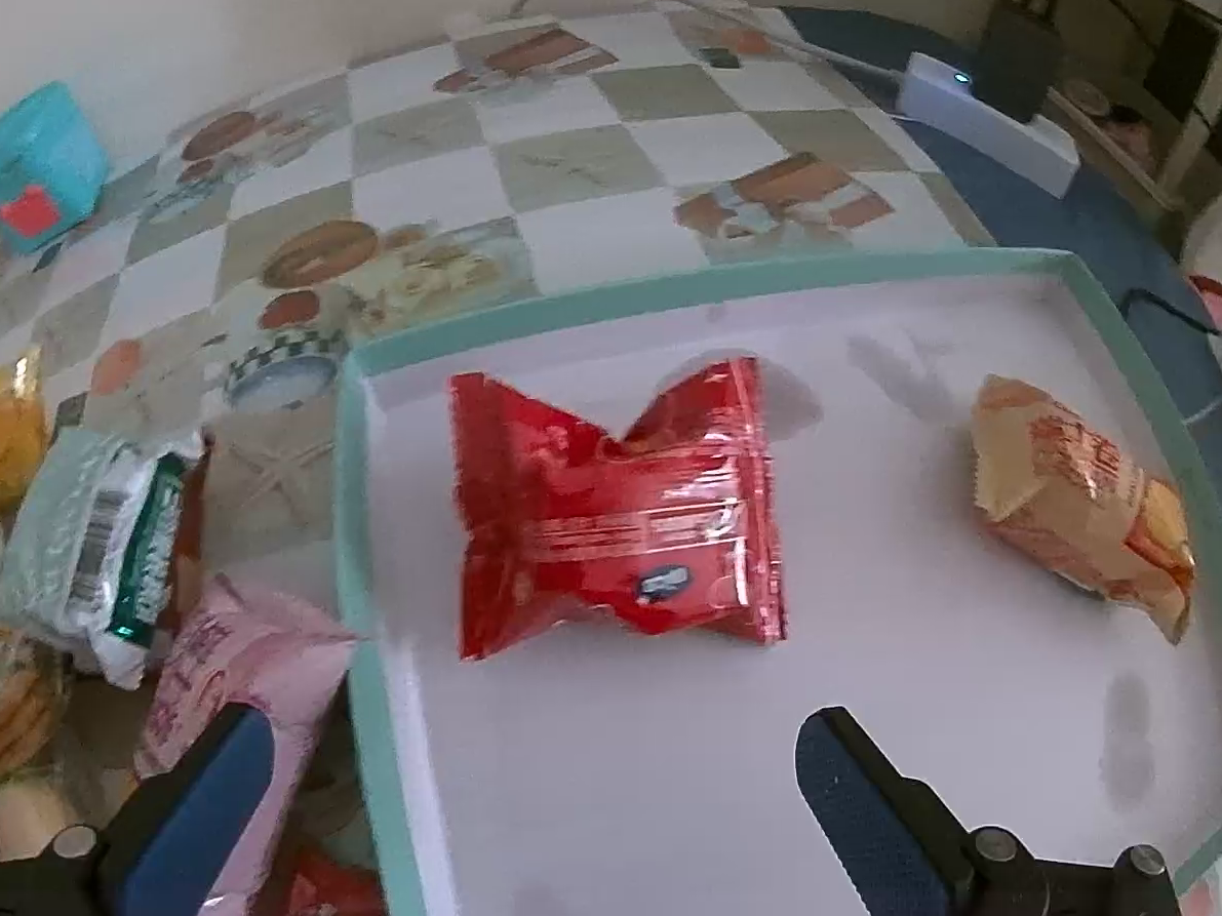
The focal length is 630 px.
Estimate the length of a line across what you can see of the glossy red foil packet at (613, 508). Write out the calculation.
Physical span ~ 7.9 cm
Edges: (459, 516), (772, 500)
Span in pixels = sqrt((772 - 459)**2 + (516 - 500)**2) = 313 px
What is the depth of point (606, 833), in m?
0.14
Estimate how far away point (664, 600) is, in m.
0.14
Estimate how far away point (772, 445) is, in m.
0.18
